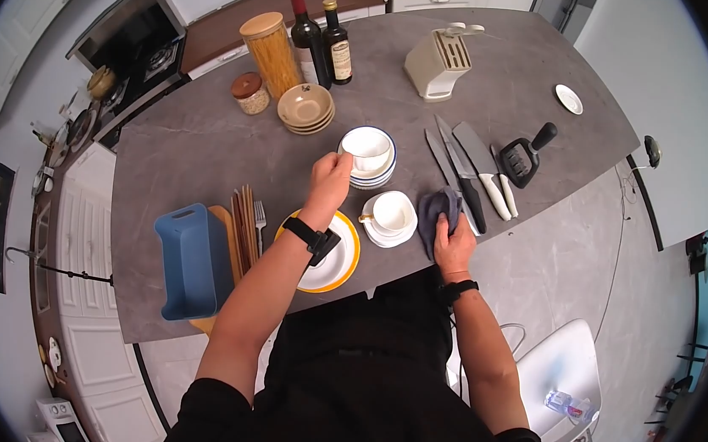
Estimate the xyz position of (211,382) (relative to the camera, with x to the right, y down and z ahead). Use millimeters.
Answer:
(-164, 193, 228)

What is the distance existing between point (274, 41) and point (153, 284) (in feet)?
2.307

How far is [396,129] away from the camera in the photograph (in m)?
0.622

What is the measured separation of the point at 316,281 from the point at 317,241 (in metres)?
0.136

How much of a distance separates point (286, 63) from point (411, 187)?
1.369 ft

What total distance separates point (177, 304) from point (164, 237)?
0.161 metres

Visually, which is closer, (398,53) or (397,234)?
(397,234)

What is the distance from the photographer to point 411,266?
0.542 m

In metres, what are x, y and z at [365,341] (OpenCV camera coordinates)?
(0.020, 0.205, 0.409)

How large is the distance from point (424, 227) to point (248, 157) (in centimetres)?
46.9

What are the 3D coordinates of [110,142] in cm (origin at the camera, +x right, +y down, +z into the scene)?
(-150.2, -46.4, 101.3)

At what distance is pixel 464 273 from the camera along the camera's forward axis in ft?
1.609

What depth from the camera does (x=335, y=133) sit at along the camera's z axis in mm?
623

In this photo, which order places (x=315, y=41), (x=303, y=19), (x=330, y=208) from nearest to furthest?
(x=330, y=208) → (x=303, y=19) → (x=315, y=41)

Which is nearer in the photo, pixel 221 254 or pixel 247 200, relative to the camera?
pixel 221 254

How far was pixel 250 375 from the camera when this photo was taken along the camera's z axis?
281 mm

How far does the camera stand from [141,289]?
551 mm

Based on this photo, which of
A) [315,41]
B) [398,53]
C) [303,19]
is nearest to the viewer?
[303,19]

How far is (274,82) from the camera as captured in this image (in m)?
0.565

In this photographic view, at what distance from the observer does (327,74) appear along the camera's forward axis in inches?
24.27

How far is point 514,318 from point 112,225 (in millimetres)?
1967

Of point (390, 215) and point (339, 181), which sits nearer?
point (339, 181)

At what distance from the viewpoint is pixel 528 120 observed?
609mm
